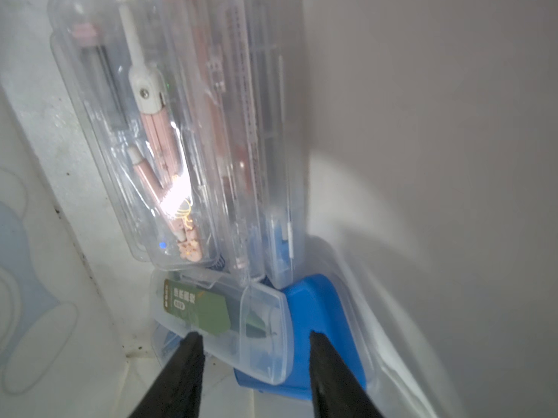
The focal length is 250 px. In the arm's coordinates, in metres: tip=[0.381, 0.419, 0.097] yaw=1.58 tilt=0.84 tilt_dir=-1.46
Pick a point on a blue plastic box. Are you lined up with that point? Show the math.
Blue plastic box: at (328, 308)
Spot straight below the gripper: (317, 294)
Gap right in the picture ≈ 0.006 m
Gap up in the picture ≈ -0.006 m
Picture right, in the arm's axes = (cos(yaw), sin(yaw)) = (cos(1.58), sin(1.58)) = (-0.009, 1.000)
Picture up, in the arm's axes = (-sin(yaw), cos(yaw)) = (-1.000, -0.009)
Move = gap right · picture right + gap up · picture up = 0.006 · (-0.009, 1.000) + (-0.006) · (-1.000, -0.009) = (0.006, 0.006) m
Target = tip + move = (0.381, 0.419) + (0.006, 0.006) = (0.387, 0.425) m
Length of the move = √(0.006² + 0.006²) = 0.008 m
Lined up (within 0.02 m)? 0.008 < 0.02, so yes
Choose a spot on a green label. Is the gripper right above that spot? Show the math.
Green label: at (206, 312)
Spot straight below the gripper: (317, 294)
Gap right in the picture ≈ -0.052 m
Gap up in the picture ≈ -0.036 m
Picture right, in the arm's axes = (cos(yaw), sin(yaw)) = (cos(1.58), sin(1.58)) = (-0.009, 1.000)
Picture up, in the arm's axes = (-sin(yaw), cos(yaw)) = (-1.000, -0.009)
Move = gap right · picture right + gap up · picture up = -0.052 · (-0.009, 1.000) + (-0.036) · (-1.000, -0.009) = (0.036, -0.052) m
Target = tip + move = (0.381, 0.419) + (0.036, -0.052) = (0.417, 0.367) m
Length of the move = √(0.036² + (-0.052)²) = 0.063 m
Lined up (within 0.02 m)? 0.063 ≥ 0.02, so no
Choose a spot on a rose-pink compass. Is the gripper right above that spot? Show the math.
Rose-pink compass: at (156, 131)
Spot straight below the gripper: (317, 294)
Gap right in the picture ≈ -0.078 m
Gap up in the picture ≈ 0.060 m
Picture right, in the arm's axes = (cos(yaw), sin(yaw)) = (cos(1.58), sin(1.58)) = (-0.009, 1.000)
Picture up, in the arm's axes = (-sin(yaw), cos(yaw)) = (-1.000, -0.009)
Move = gap right · picture right + gap up · picture up = -0.078 · (-0.009, 1.000) + 0.060 · (-1.000, -0.009) = (-0.059, -0.079) m
Target = tip + move = (0.381, 0.419) + (-0.059, -0.079) = (0.322, 0.340) m
Length of the move = √((-0.059)² + (-0.079)²) = 0.099 m
Lined up (within 0.02 m)? 0.099 ≥ 0.02, so no
